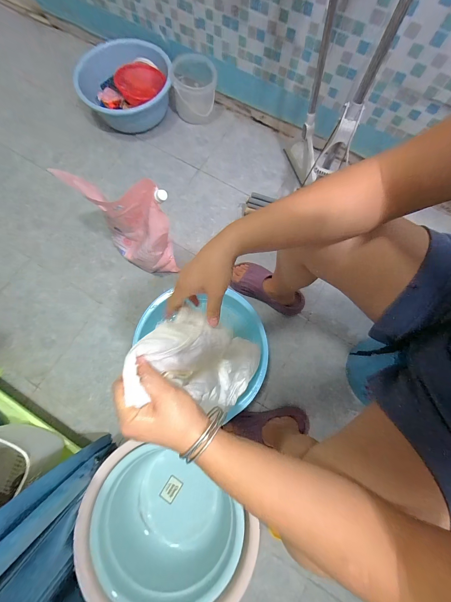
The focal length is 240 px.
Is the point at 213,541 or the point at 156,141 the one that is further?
the point at 156,141

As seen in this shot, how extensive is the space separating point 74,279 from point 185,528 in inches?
31.63

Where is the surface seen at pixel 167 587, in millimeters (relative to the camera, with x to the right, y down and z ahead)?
(-128, 635, 544)

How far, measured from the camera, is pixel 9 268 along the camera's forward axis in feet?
2.75

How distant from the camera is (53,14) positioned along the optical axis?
1152 millimetres

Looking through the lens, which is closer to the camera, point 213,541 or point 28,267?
point 213,541

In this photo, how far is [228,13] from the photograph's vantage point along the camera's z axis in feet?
2.49

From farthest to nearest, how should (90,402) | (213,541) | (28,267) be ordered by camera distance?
(28,267) > (90,402) > (213,541)

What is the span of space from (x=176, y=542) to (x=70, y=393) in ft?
1.61

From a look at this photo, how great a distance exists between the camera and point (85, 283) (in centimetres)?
81.9

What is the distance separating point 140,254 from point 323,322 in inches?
23.61

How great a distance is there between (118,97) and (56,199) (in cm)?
48.8

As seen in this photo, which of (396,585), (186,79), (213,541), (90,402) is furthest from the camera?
(186,79)

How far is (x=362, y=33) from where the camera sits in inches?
24.38

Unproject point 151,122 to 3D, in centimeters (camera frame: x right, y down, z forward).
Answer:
(-29.4, -70.4, 96.6)

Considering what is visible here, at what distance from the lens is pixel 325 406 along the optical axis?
2.378 feet

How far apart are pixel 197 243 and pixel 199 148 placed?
1.379ft

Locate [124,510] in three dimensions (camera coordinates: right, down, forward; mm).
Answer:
(-270, 562, 656)

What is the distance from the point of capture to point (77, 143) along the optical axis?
0.96 meters

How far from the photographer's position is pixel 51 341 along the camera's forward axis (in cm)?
76.9

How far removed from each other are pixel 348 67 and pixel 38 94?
4.113ft

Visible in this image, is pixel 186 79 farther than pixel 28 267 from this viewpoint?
Yes

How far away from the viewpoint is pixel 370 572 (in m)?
0.20
